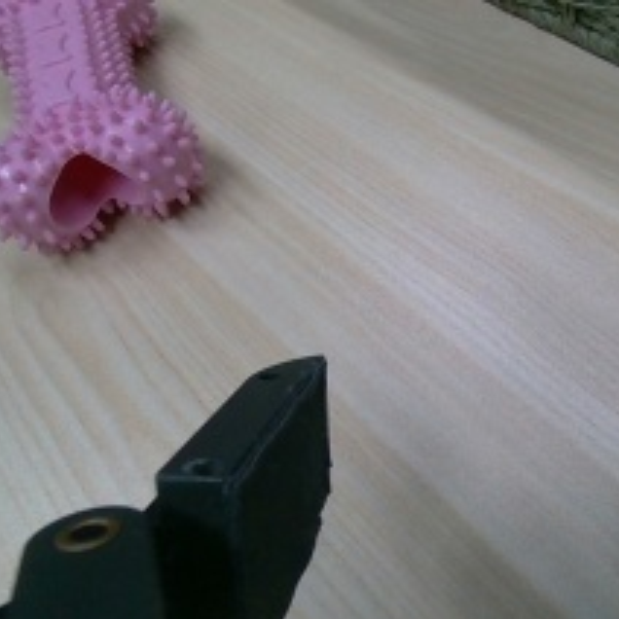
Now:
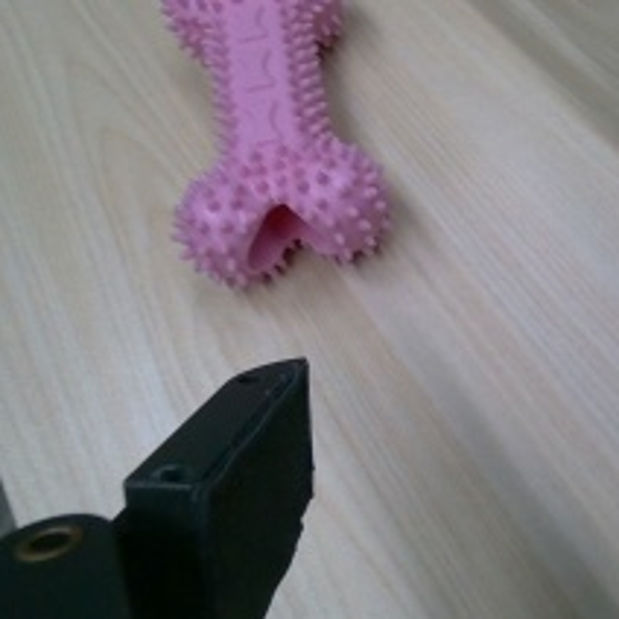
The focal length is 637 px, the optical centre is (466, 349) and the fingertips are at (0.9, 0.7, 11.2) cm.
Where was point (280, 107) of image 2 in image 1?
[76, 74]
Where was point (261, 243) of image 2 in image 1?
[66, 199]
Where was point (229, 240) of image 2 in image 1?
[24, 190]
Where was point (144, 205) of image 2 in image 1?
out of view
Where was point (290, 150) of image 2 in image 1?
[86, 104]
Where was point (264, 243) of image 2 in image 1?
[72, 201]
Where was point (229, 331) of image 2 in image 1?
[48, 300]
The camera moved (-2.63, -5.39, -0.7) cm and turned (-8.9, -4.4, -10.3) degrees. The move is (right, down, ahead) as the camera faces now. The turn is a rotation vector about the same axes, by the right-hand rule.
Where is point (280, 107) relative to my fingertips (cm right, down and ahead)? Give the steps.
Same point in image 1: (76, 74)
Lens distortion: small
Without the rotation = (76, 74) rotated by (8.9, 4.4, 10.3) degrees = (174, -104)
Disparity in y = -104 - 107 = -211 px
Pixels from centre = -104 - 349 = -453 px
Depth = (focal length · move down - pixels from centre · move ahead) / disparity = (637 · (-5.39) - (-453) · (-0.7)) / (-211) = (-3433.43 - 317.1) / (-211) = -3750.53 / (-211) = 17.8 cm
Right of the camera = (x - centre x) · depth / focal length = (280 - 466) · 17.8 / 637 = -5.2 cm
Down from the camera = (y - centre y) · depth / focal length = (107 - 349) · 17.8 / 637 = -6.8 cm
From the fingertips = (right, down, depth) - fingertips = (-5.2, -6.8, 17.8) - (0.9, 0.7, 11.2) = (-6.1, -7.5, 6.6) cm
Would closing now pinch that exact spot? no
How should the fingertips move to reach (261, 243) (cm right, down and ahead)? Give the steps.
Same point in image 1: (66, 199)
Lens distortion: small
Without the rotation = (66, 199) rotated by (8.9, 4.4, 10.3) degrees = (152, 32)
Disparity in y = 32 - 243 = -211 px
Pixels from centre = 32 - 349 = -317 px
Depth = (focal length · move down - pixels from centre · move ahead) / disparity = (637 · (-5.39) - (-317) · (-0.7)) / (-211) = (-3433.43 - 221.9) / (-211) = -3655.33 / (-211) = 17.3 cm
Right of the camera = (x - centre x) · depth / focal length = (261 - 466) · 17.3 / 637 = -5.6 cm
Down from the camera = (y - centre y) · depth / focal length = (243 - 349) · 17.3 / 637 = -2.9 cm
From the fingertips = (right, down, depth) - fingertips = (-5.6, -2.9, 17.3) - (0.9, 0.7, 11.2) = (-6.5, -3.6, 6.1) cm
Would closing now pinch that exact spot? no
